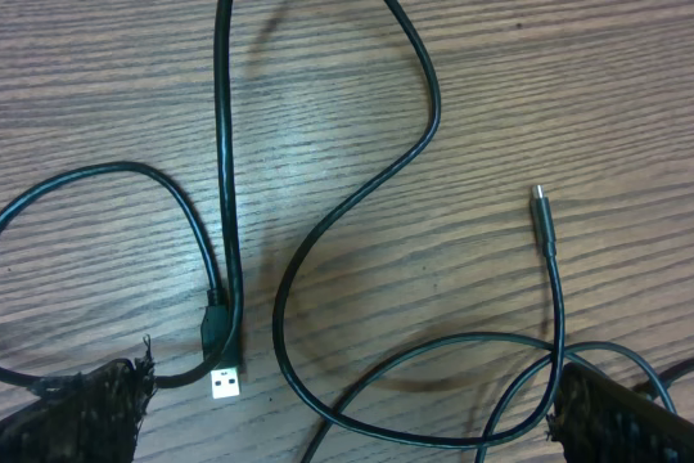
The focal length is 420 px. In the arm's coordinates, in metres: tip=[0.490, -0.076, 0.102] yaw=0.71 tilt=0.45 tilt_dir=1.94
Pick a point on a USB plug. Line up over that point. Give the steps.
USB plug: pixel (221, 381)
Where the gripper would land: (320, 301)
Error right in the image ≈ -0.045 m
Error up in the image ≈ -0.034 m
Image right, in the arm's axes = (cos(yaw), sin(yaw)) = (cos(0.71), sin(0.71)) = (0.758, 0.652)
Image up, in the arm's axes = (-sin(yaw), cos(yaw)) = (-0.652, 0.758)
Move = error right × image right + error up × image up = -0.045 × (0.758, 0.652) + (-0.034) × (-0.652, 0.758) = (-0.012, -0.055) m
Target = tip + move = (0.490, -0.076) + (-0.012, -0.055) = (0.478, -0.131) m
Length of the move = √((-0.012)² + (-0.055)²) = 0.056 m
Lined up before the move (within 0.02 m)? 0.056 ≥ 0.02, so no
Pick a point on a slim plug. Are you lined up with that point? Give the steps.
Slim plug: pixel (541, 205)
Where the gripper would land: (320, 301)
Error right in the image ≈ 0.108 m
Error up in the image ≈ 0.047 m
Image right, in the arm's axes = (cos(yaw), sin(yaw)) = (cos(0.71), sin(0.71)) = (0.758, 0.652)
Image up, in the arm's axes = (-sin(yaw), cos(yaw)) = (-0.652, 0.758)
Move = error right × image right + error up × image up = 0.108 × (0.758, 0.652) + 0.047 × (-0.652, 0.758) = (0.051, 0.106) m
Target = tip + move = (0.490, -0.076) + (0.051, 0.106) = (0.541, 0.030) m
Length of the move = √(0.051² + 0.106²) = 0.118 m
Lined up (within 0.02 m)? 0.118 ≥ 0.02, so no
